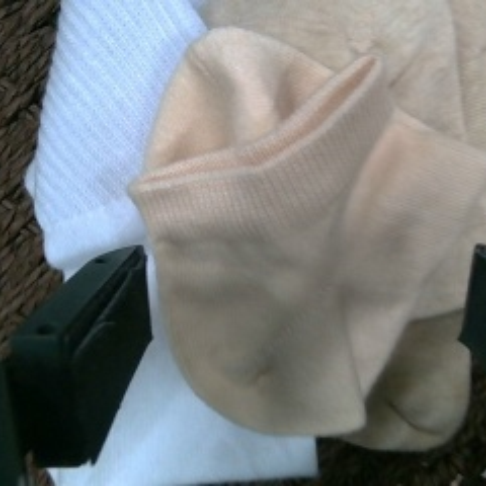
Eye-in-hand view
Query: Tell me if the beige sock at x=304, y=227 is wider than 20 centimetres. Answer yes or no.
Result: no
